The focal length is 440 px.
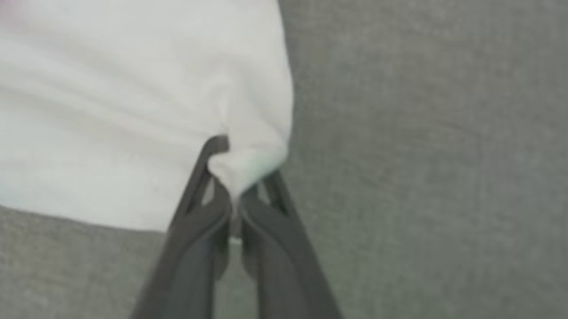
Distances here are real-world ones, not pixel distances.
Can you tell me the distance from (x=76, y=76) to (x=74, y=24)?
0.018 metres

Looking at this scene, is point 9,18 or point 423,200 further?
point 423,200

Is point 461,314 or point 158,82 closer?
point 158,82

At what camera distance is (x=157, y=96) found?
13.0 centimetres

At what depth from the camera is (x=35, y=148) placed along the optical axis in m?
0.127

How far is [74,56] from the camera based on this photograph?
0.428ft

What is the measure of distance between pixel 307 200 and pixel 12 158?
0.317 ft

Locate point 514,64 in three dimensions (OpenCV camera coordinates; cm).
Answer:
(8.5, -3.6, 16.9)

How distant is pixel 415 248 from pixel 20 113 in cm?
13.8

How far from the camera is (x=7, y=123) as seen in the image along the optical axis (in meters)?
0.126

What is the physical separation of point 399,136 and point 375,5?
4.9cm

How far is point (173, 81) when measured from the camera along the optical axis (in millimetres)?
130

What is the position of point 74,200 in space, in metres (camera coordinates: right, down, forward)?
(-0.066, 0.013, 0.131)

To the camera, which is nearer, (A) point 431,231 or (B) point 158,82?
(B) point 158,82

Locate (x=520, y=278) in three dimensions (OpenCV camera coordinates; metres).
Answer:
(0.082, 0.041, 0.164)

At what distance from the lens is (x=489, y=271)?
0.531 ft

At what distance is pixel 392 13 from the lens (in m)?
0.161

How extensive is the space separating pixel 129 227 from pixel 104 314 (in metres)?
0.031

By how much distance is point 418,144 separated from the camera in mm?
160

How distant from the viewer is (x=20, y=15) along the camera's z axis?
0.130 metres

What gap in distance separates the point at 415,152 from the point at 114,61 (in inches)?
4.22
